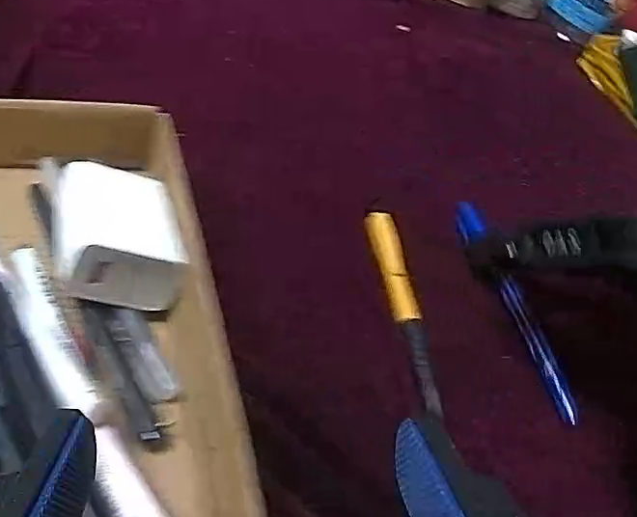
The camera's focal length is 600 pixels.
Q1. How far into the scene is the point at (258, 381), counting from the camera, in meters?
A1. 0.241m or so.

Q2. How far into the scene is the point at (623, 401), counting from the camera, in meters?
A2. Its depth is about 0.297m.

Q3. the depth at the point at (143, 111), in meters?
A3. Estimated at 0.275m.

